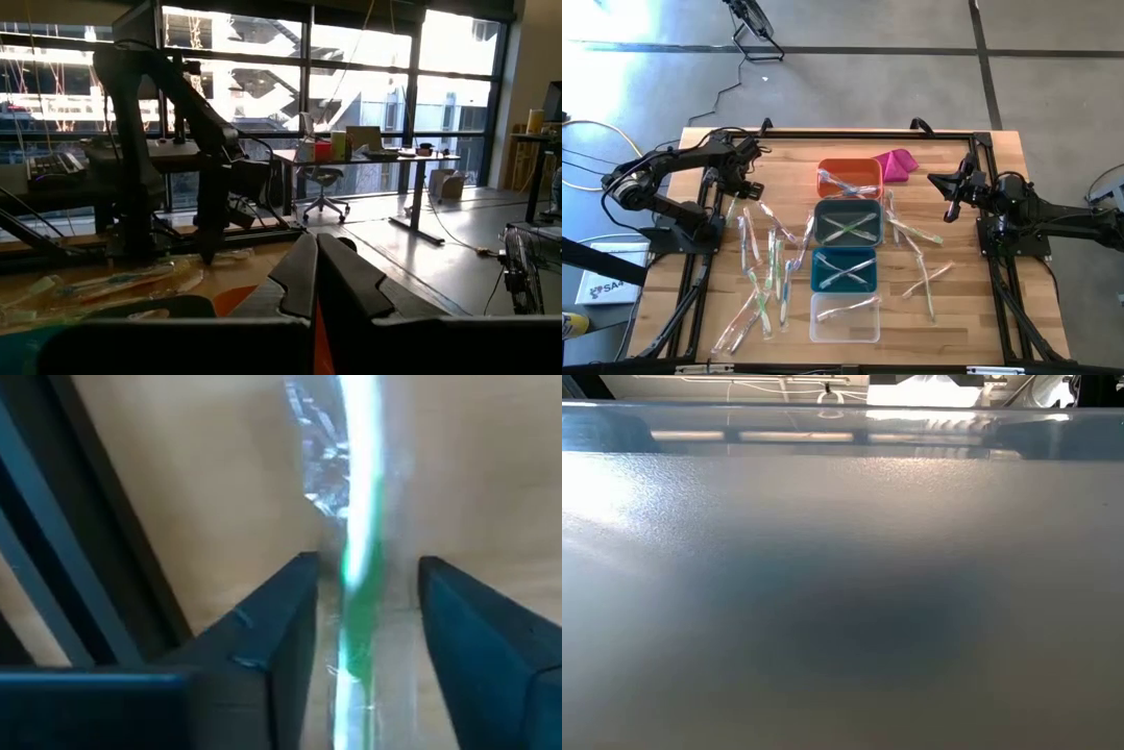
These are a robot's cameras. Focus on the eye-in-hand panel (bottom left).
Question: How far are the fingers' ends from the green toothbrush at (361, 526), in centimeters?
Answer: about 2.3 cm

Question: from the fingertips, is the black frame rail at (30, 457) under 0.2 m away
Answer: yes

